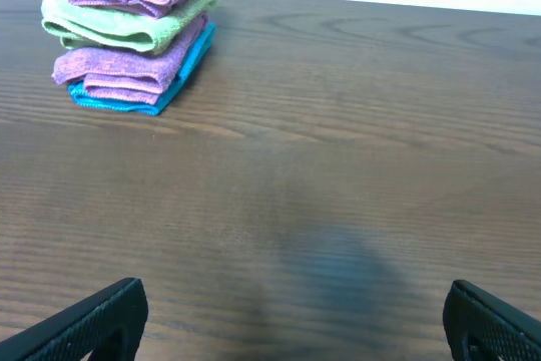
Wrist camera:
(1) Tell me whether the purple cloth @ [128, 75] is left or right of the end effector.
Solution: left
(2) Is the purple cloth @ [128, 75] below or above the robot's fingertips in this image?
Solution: above
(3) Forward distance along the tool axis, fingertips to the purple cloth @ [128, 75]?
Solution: approximately 24.1 cm
